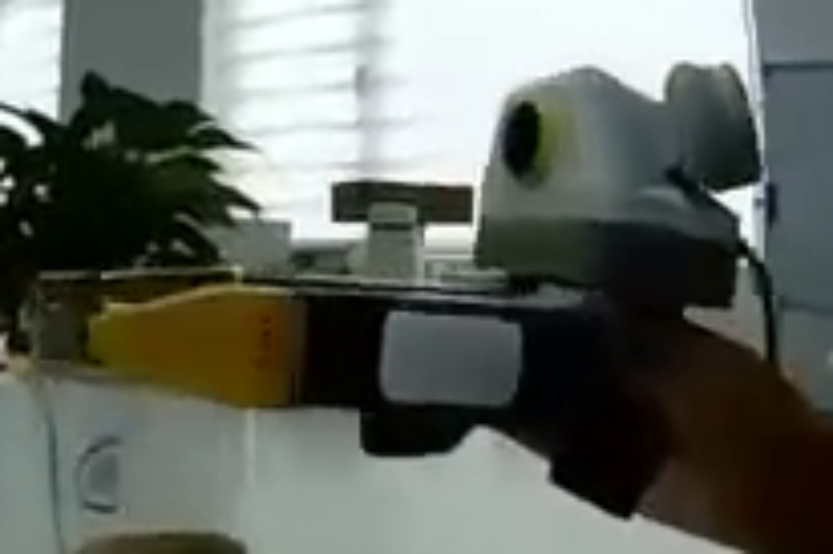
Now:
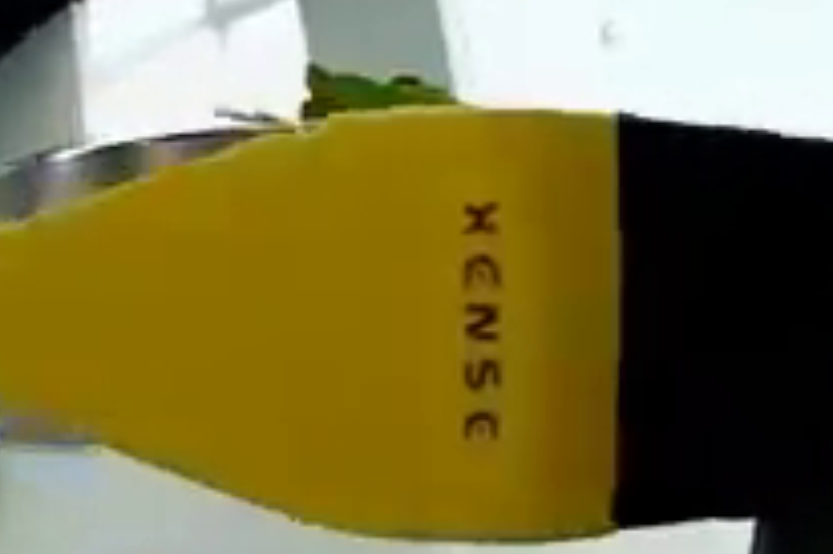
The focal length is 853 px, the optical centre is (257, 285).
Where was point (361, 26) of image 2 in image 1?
[121, 26]
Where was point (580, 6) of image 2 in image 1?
[341, 48]
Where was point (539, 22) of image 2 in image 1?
[299, 54]
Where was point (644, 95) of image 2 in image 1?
[387, 143]
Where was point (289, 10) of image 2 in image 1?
out of view
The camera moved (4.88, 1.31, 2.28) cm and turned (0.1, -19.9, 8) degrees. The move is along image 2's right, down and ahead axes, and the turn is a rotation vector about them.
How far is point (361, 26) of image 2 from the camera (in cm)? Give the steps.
In image 1: (121, 26)
Lens distortion: too large to triangulate
Depth by eye: about 290.2 cm
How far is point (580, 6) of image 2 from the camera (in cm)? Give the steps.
In image 1: (341, 48)
Lens distortion: too large to triangulate
Depth by eye: about 231.0 cm
